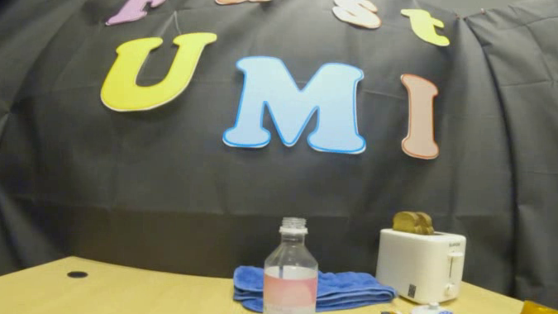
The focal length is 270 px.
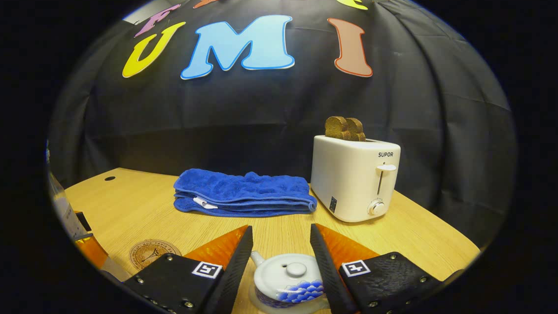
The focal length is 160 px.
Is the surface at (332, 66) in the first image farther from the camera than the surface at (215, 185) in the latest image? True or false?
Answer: True
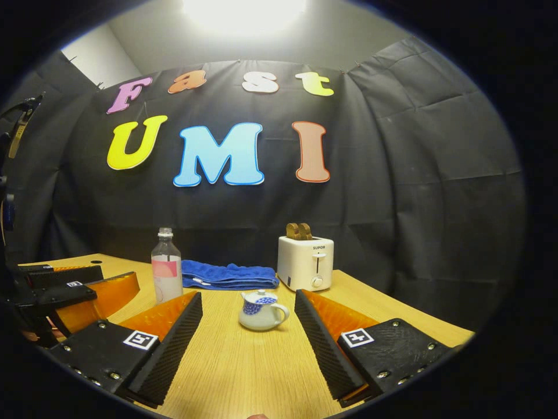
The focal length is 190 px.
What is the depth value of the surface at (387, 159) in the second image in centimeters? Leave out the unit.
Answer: 21.7
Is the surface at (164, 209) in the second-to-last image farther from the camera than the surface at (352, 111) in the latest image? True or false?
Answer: False
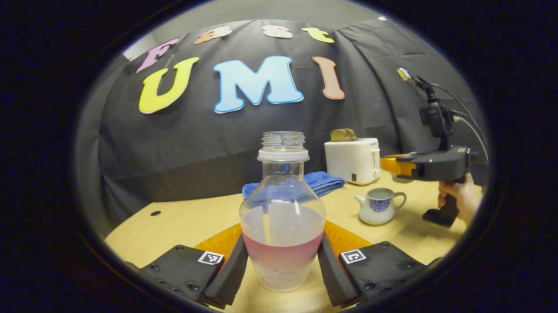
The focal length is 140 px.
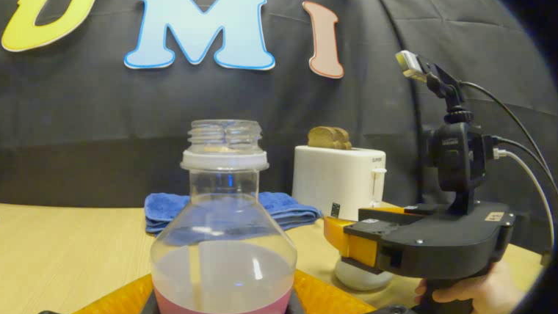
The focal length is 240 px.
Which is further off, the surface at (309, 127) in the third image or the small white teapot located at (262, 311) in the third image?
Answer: surface at (309, 127) in the third image
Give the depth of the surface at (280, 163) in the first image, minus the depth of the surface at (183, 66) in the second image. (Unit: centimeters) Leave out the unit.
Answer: 32.1
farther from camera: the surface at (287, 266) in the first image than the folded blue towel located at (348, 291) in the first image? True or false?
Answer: False
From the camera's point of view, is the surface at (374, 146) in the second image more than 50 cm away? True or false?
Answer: False
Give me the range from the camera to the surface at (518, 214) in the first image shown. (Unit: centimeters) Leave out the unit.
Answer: 59.3
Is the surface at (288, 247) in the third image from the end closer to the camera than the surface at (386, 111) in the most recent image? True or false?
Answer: True
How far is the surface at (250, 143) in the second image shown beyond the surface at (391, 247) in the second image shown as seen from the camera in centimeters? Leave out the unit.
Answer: 27.6
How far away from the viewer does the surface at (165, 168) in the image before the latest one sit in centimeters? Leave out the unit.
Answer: 48.1
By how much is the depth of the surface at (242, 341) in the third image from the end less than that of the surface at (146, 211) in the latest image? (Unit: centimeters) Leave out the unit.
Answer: 16.5
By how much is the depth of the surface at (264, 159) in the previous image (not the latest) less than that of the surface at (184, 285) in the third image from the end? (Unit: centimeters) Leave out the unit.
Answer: 34.5
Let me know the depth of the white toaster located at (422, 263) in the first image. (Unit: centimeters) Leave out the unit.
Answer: 45.6
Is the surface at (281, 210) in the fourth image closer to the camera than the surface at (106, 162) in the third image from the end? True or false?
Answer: True
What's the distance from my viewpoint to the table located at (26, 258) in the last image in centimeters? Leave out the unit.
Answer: 17.0
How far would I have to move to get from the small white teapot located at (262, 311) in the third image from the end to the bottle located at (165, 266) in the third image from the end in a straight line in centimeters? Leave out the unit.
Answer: 18.6
